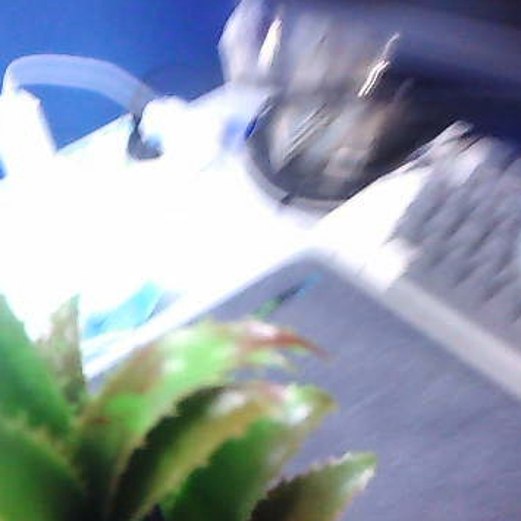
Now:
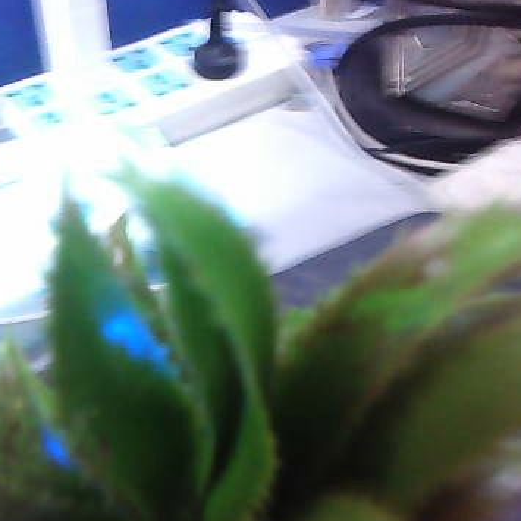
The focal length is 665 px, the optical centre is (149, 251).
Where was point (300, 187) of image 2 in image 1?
[218, 240]
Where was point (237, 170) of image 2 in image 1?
[168, 233]
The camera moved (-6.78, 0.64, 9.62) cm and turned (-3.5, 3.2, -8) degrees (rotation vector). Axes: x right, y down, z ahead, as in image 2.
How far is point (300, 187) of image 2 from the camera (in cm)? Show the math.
Same point in image 1: (218, 240)
Lens distortion: small
Without the rotation = (218, 240) rotated by (3.5, -3.2, 8) degrees = (185, 207)
Parallax in x = 185 - 300 = -115 px
Pixels from centre = 185 - 149 = 36 px
Depth = (focal length × move right - pixels from centre × move ahead) / parallax = (665 × (-6.78) - 36 × 9.62) / (-115) = (-4508.7 - 346.32) / (-115) = -4855.02 / (-115) = 42.2 cm
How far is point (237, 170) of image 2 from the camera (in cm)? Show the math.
Same point in image 1: (168, 233)
Lens distortion: small
Without the rotation = (168, 233) rotated by (3.5, -3.2, 8) degrees = (136, 193)
Parallax in x = 136 - 237 = -101 px
Pixels from centre = 136 - 149 = -13 px
Depth = (focal length × move right - pixels from centre × move ahead) / parallax = (665 × (-6.78) - (-13) × 9.62) / (-101) = (-4508.7 - (-125.06)) / (-101) = -4383.64 / (-101) = 43.4 cm
